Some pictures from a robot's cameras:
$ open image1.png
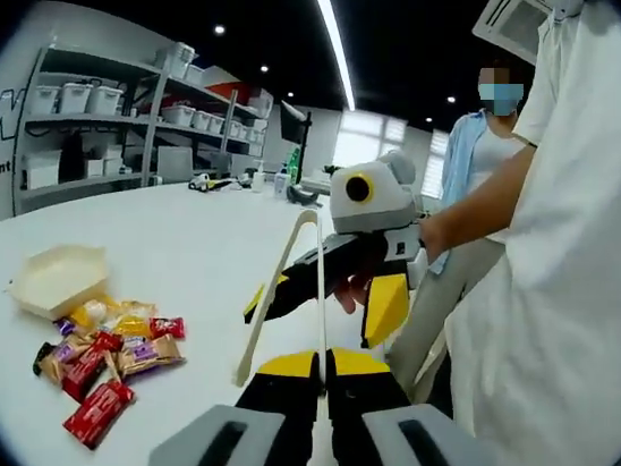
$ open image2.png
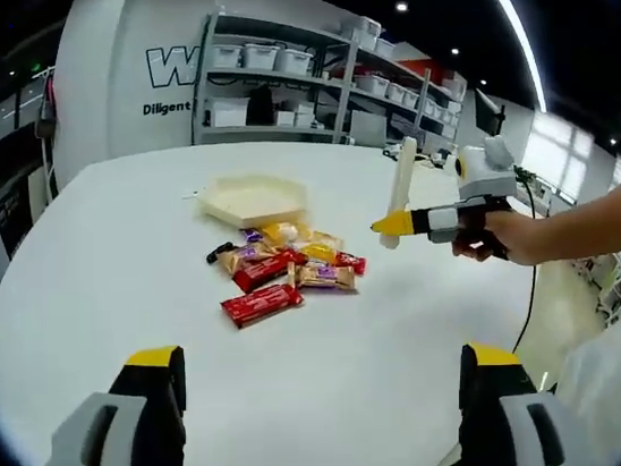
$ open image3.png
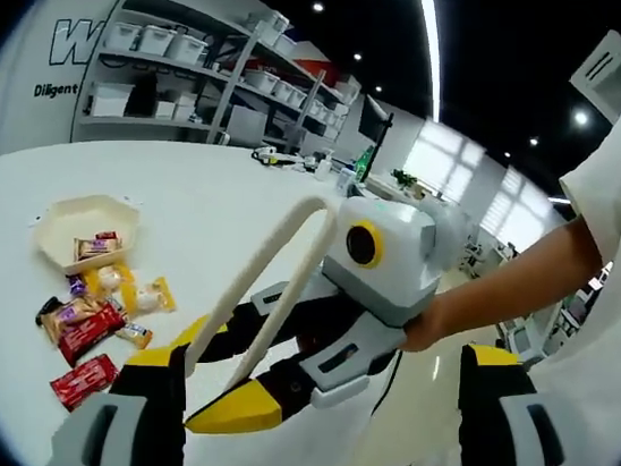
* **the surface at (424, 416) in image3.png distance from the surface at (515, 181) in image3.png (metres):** 5.6
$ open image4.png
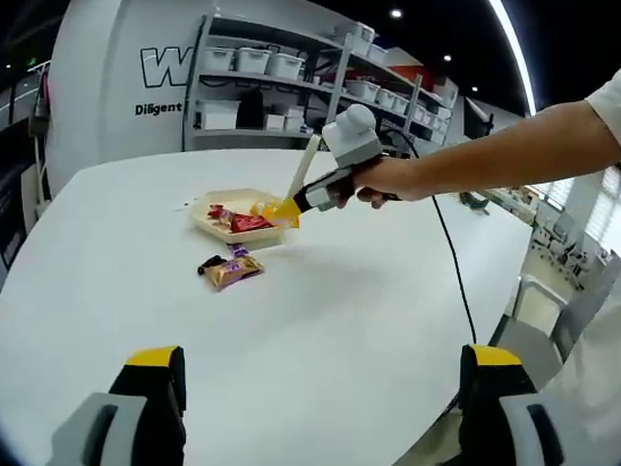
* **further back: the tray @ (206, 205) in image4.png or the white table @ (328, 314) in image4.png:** tray
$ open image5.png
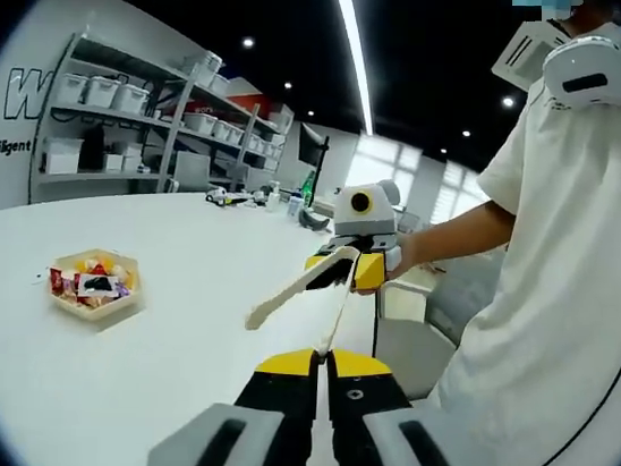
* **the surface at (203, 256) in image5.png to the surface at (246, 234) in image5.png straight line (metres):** 0.3
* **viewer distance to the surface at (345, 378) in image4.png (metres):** 0.2
